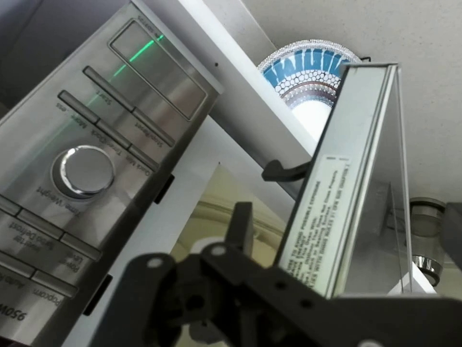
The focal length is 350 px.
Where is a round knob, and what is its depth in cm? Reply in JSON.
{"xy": [82, 170], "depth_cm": 18.4}
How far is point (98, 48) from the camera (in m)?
0.211
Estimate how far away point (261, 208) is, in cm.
35.6
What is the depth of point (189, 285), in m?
0.111
